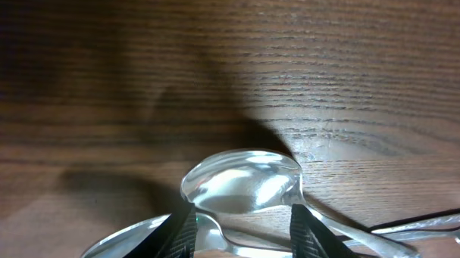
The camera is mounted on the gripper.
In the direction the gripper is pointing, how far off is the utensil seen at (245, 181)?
2.3 cm

